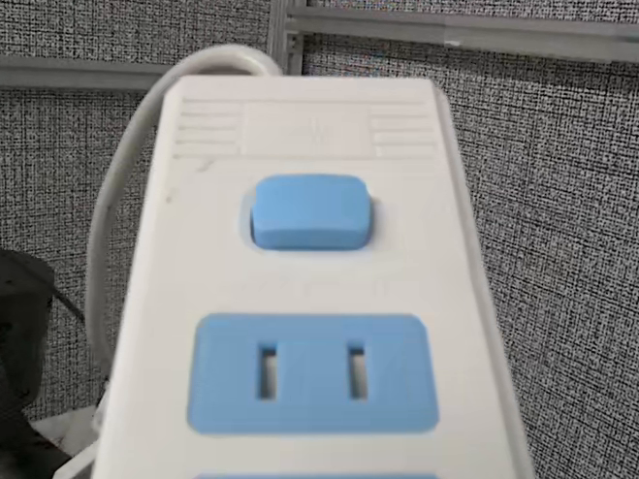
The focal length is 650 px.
[request] Camera-to-blue button range? I need it in centimetres. Round it. Tell me briefly.
[reply] It's roughly 11 centimetres from the lens.
[request] How long does the blue button measure from end to end? I need it in centimetres. Round it. Tell me briefly.
[reply] About 2 centimetres.
